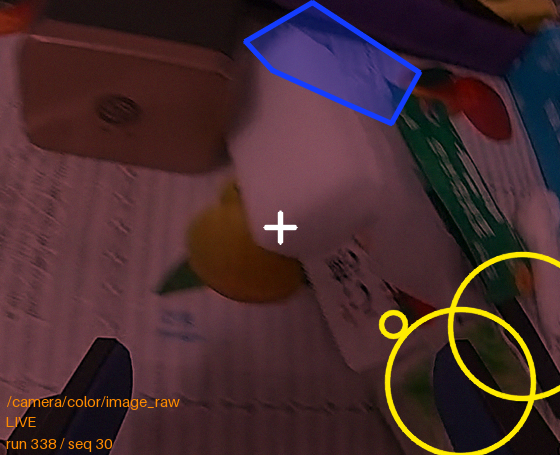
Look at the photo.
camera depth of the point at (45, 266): 7 inches
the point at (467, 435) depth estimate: 4 inches
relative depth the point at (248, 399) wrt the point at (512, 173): -4 inches
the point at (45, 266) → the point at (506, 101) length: 12 inches
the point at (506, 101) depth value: 13 inches
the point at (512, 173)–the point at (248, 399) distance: 8 inches
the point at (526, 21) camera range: 13 inches
